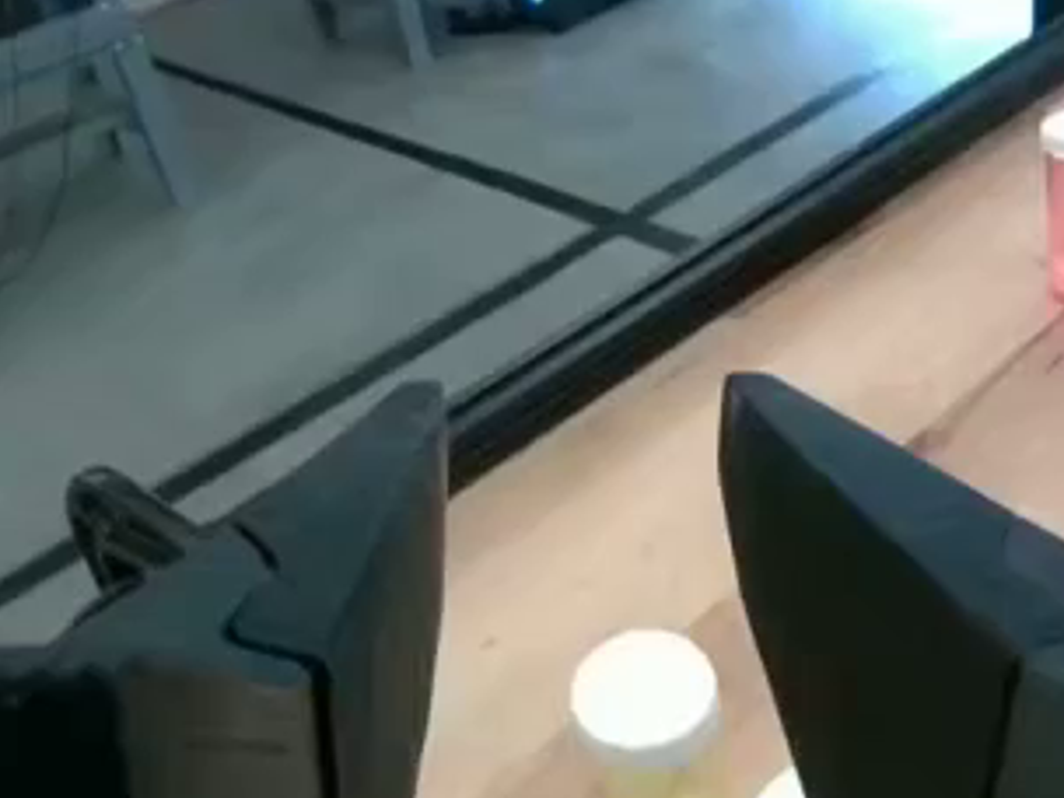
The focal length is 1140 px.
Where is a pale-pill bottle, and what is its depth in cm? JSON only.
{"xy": [649, 705], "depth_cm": 19.9}
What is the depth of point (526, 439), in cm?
37.7
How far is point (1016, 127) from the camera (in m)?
0.483
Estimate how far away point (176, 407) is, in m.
1.832
